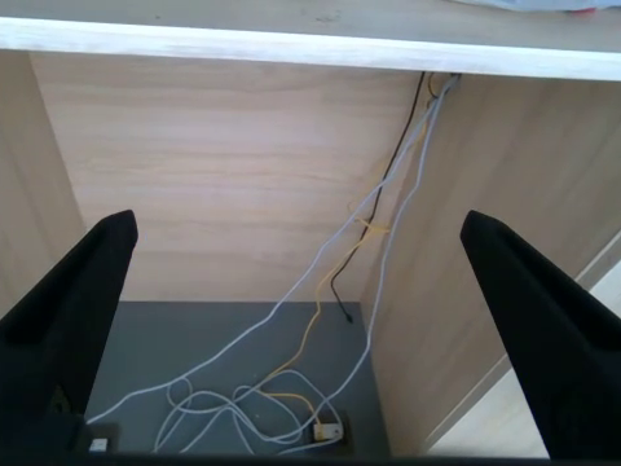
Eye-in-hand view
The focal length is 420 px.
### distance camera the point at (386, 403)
41.7 inches

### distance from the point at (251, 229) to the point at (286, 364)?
14.4 inches

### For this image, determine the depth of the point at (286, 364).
44.0 inches

